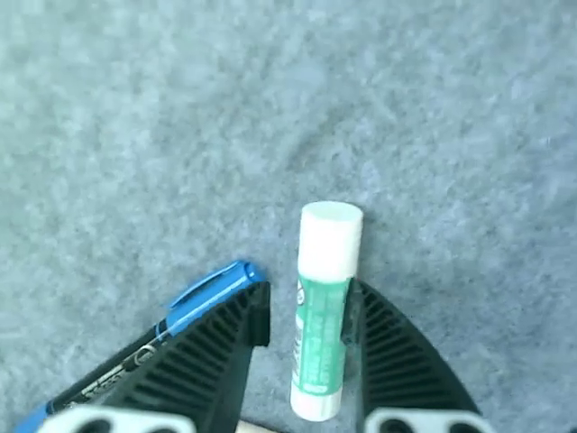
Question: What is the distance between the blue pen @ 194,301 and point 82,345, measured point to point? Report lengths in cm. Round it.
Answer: 6

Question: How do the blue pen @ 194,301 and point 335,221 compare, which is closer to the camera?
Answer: point 335,221

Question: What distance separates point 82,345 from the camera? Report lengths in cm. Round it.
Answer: 17

